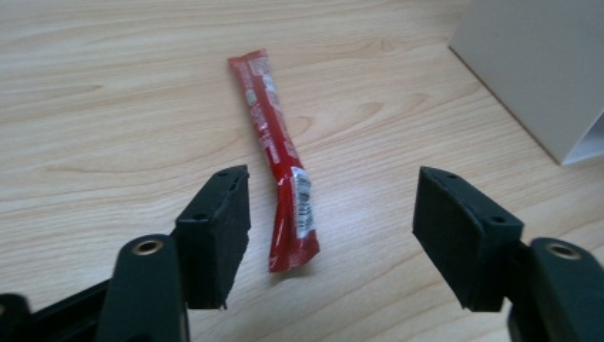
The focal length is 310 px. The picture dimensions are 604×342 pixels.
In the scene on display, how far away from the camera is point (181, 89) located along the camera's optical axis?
0.635 ft

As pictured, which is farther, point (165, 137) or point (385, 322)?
point (165, 137)

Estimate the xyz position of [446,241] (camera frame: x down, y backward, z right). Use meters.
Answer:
(0.019, -0.082, 0.038)

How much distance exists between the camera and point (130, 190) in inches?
5.94

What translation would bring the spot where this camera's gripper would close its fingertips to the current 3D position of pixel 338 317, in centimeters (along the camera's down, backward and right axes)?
(5.3, -1.4, 0.5)

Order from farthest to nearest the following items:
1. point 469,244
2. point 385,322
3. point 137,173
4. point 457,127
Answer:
point 457,127
point 137,173
point 385,322
point 469,244

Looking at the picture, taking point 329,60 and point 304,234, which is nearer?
point 304,234

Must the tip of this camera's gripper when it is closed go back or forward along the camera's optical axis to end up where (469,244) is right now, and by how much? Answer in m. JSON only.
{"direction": "back", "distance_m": 0.041}

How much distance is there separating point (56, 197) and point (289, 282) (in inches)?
4.61

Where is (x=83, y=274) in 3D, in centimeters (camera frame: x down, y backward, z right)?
(4.3, -12.7, -9.1)

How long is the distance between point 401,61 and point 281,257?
177 mm

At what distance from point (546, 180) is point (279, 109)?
0.529 ft

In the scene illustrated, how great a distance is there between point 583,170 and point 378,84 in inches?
5.34

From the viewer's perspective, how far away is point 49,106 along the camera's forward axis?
17.5 cm

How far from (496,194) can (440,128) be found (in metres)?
0.051

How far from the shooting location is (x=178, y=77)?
19.9 cm

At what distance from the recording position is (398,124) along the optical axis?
19.4 centimetres

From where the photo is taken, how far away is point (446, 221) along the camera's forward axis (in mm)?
82

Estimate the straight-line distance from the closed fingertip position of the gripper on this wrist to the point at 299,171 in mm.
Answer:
33

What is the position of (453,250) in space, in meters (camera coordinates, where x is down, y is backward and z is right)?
(0.020, -0.079, 0.039)

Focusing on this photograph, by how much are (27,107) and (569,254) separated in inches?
9.57

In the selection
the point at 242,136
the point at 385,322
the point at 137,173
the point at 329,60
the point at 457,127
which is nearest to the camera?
the point at 385,322

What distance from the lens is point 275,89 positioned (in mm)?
186

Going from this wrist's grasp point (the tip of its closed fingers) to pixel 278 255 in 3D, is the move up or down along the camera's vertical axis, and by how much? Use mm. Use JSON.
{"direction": "down", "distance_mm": 28}

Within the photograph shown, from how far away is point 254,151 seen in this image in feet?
0.563

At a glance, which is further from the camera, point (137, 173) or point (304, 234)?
point (137, 173)

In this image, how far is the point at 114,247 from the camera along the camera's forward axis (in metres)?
0.135
